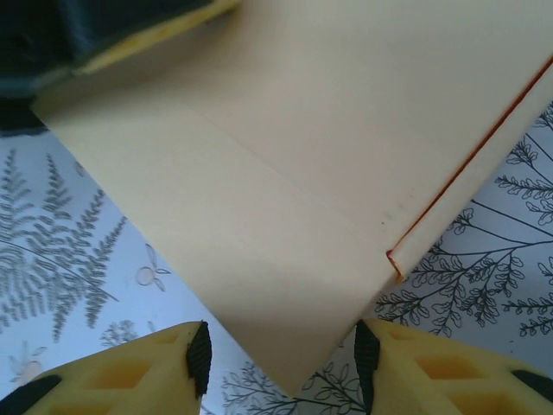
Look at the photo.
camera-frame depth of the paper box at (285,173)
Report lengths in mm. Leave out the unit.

91

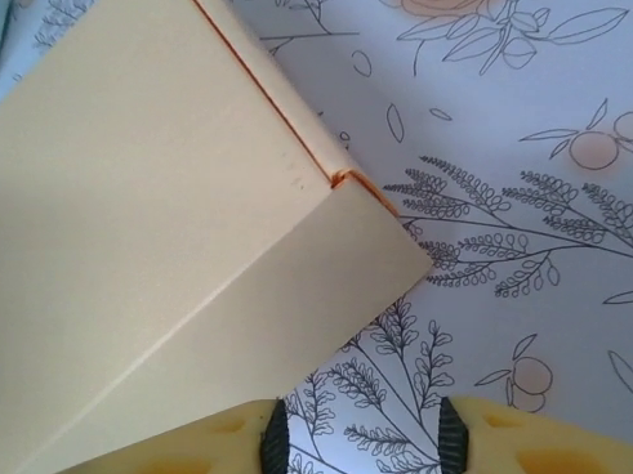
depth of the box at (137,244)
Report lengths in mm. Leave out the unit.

126

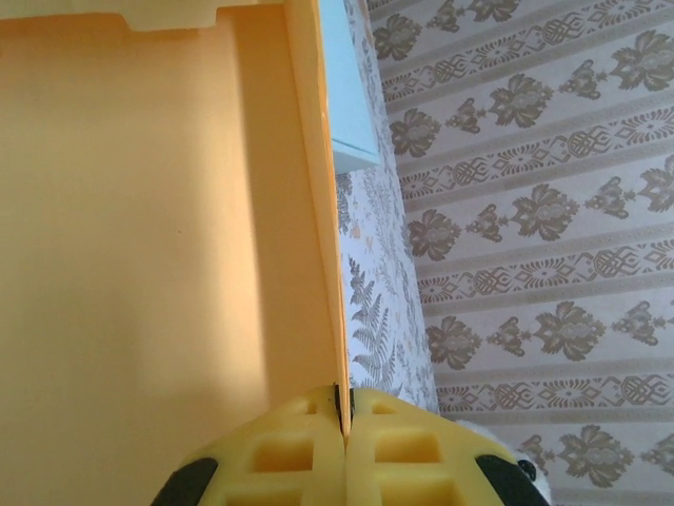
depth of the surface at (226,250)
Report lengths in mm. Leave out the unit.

110

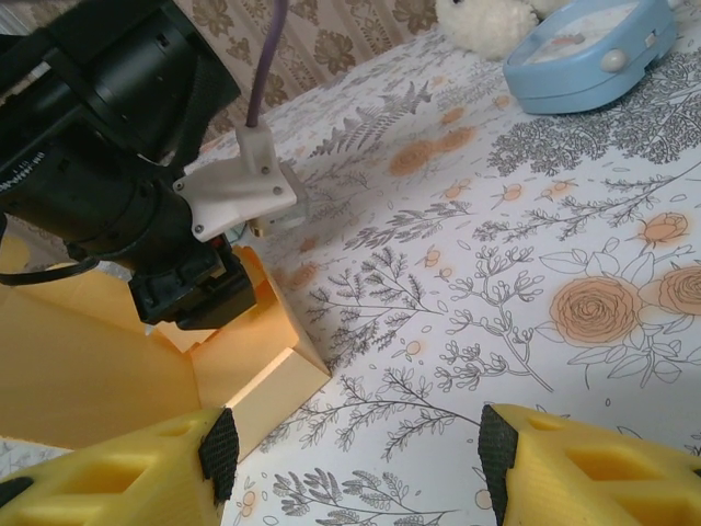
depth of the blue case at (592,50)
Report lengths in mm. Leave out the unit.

255

